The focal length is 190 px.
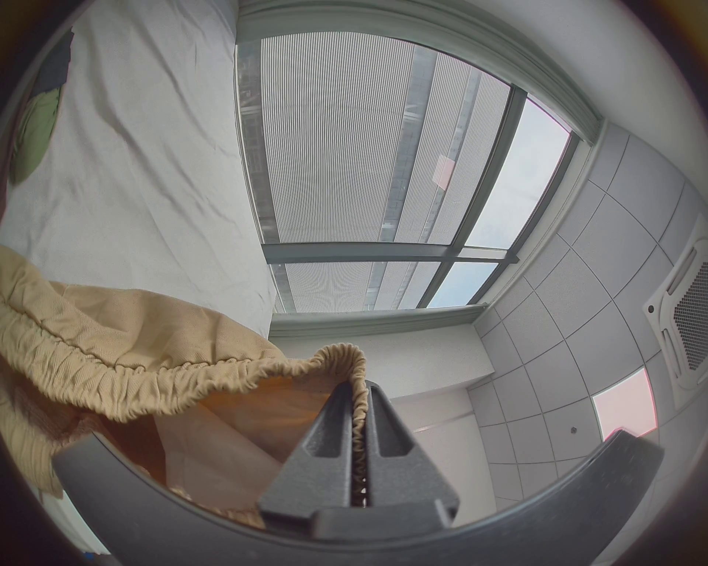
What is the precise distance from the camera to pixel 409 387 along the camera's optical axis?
195.1cm

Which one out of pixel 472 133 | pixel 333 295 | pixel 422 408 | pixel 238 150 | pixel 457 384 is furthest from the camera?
pixel 422 408

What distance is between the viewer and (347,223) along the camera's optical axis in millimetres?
1385

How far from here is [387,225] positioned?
145.1 centimetres

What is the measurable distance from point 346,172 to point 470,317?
2.485 meters

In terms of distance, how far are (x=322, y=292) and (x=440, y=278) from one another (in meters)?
1.231

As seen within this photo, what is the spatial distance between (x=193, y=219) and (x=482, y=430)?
3.849 m

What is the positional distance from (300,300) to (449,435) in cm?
278.5

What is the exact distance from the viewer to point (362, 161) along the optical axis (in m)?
1.054

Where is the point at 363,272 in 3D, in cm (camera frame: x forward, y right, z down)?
(166.3, 8.3, -9.3)

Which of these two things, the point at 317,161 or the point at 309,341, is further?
the point at 309,341

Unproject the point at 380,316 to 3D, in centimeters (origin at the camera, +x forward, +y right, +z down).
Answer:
(200.3, 28.1, 35.0)

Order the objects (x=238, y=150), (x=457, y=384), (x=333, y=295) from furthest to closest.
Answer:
1. (x=457, y=384)
2. (x=333, y=295)
3. (x=238, y=150)

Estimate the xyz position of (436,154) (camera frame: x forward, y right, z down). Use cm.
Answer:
(104.7, 54.4, -84.9)

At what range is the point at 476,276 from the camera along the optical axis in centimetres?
209.1

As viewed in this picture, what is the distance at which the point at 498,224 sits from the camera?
1565 mm

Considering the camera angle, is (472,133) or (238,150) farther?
(472,133)

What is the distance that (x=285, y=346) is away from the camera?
2015mm

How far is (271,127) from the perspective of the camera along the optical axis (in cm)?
80.5

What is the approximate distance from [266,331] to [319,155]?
1.210 meters

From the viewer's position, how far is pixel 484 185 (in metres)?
1.209

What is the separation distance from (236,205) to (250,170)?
1.075 feet

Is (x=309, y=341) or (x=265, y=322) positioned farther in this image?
(x=309, y=341)
